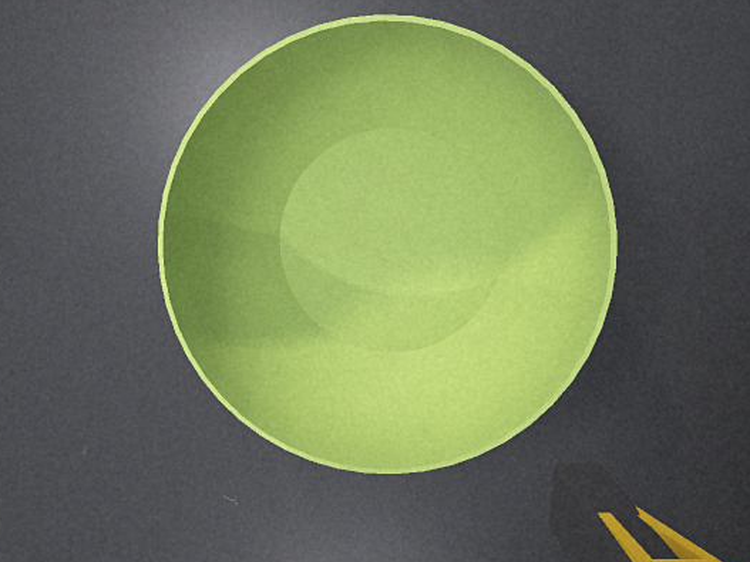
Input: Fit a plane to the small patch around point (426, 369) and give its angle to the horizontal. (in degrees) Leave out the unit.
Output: 42
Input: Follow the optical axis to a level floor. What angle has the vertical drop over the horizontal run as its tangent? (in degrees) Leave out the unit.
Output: 80
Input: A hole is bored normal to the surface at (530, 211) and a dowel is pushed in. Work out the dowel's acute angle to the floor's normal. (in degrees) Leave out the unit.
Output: 47
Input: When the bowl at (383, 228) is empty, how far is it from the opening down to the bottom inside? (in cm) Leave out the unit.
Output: 6
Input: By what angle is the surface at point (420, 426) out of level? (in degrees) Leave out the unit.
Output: 67
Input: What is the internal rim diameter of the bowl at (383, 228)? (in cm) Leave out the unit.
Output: 15
